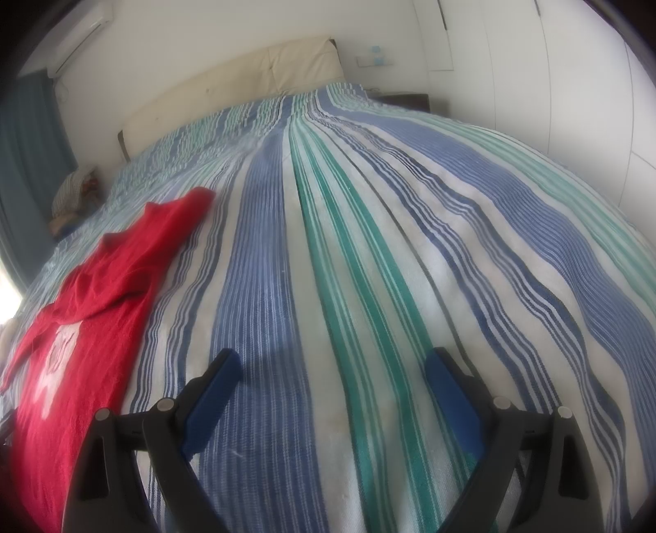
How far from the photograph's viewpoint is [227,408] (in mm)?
98

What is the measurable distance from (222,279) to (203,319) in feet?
0.118

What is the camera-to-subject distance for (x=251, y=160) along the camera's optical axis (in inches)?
14.66

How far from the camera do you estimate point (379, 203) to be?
181 millimetres

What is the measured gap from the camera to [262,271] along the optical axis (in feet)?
0.533

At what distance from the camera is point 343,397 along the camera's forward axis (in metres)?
0.093

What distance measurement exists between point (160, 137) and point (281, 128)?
3.889ft

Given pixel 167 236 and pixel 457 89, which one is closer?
pixel 167 236

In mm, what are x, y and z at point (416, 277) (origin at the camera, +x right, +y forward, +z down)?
(45, 127, -3)

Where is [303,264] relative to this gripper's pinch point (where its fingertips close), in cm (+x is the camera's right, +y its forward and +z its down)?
(-1.8, 2.8, -4.9)

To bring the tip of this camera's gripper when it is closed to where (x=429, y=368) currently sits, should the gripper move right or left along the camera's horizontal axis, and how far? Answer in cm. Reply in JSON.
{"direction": "right", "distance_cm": 3.8}

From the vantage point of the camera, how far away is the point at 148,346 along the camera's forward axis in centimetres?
13.4

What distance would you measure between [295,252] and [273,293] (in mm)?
37

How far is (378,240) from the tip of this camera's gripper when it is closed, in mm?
74

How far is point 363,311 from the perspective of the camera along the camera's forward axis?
0.121m

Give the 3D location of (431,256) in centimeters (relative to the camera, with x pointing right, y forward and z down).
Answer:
(5.6, 13.3, -1.5)

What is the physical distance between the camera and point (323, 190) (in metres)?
0.219

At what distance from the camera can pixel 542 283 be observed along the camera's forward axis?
9.7 centimetres

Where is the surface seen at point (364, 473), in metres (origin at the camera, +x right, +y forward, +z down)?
(0.012, 0.070, 0.067)

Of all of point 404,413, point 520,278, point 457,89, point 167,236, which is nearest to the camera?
point 404,413

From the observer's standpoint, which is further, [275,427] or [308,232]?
[308,232]

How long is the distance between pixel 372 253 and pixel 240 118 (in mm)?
1318

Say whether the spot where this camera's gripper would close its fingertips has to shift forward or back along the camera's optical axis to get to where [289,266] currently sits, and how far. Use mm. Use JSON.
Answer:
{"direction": "forward", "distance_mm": 30}

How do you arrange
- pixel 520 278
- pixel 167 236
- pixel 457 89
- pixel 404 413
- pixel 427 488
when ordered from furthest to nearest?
pixel 457 89 > pixel 167 236 > pixel 520 278 > pixel 404 413 > pixel 427 488

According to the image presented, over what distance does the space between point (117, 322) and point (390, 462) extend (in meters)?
0.210

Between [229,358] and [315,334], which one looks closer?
[229,358]
